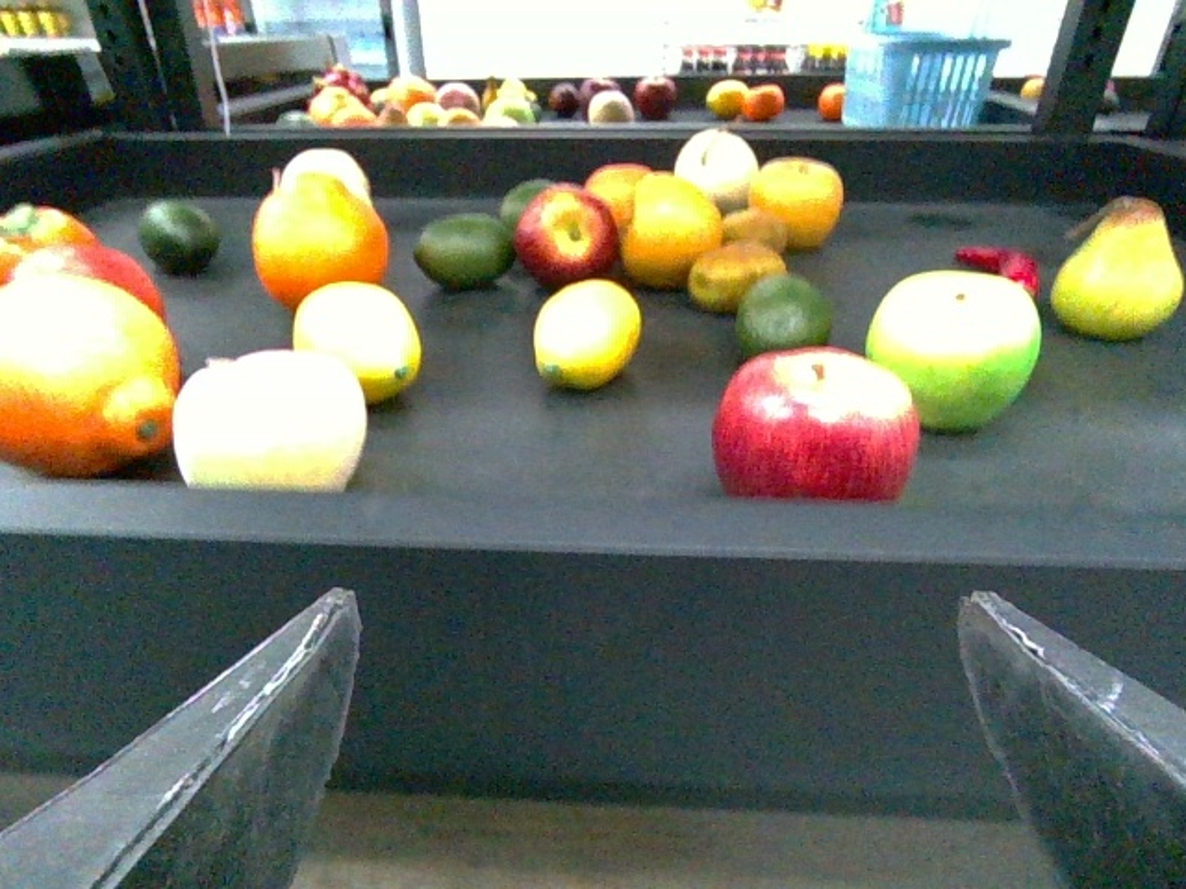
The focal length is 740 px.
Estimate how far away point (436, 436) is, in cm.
39.2
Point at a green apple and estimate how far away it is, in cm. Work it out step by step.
Position in the image: (955, 347)
Edges: (910, 277), (1010, 403)
Size in pixels = √((1010 − 910)² + (403 − 277)²) = 161 px
True size ≈ 8.4 cm
Distance = focal length × true size / size in pixels = 740 × 8.4 / 161 = 38.6 cm
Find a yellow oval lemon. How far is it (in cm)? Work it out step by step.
Position in the image: (588, 332)
Edges: (532, 336), (640, 336)
Size in pixels = 640 − 532 = 108 px
True size ≈ 6.5 cm
Distance = focal length × true size / size in pixels = 740 × 6.5 / 108 = 44.5 cm
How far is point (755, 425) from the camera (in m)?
0.287
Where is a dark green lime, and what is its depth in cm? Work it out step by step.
Position in the image: (784, 315)
Edges: (737, 320), (829, 302)
Size in pixels = √((829 − 737)² + (320 − 302)²) = 94 px
True size ≈ 5.9 cm
Distance = focal length × true size / size in pixels = 740 × 5.9 / 94 = 46.4 cm
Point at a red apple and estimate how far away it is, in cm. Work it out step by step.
Position in the image: (816, 425)
Edges: (714, 424), (920, 424)
Size in pixels = 920 − 714 = 206 px
True size ≈ 8.1 cm
Distance = focal length × true size / size in pixels = 740 × 8.1 / 206 = 29.1 cm
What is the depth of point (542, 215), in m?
0.554
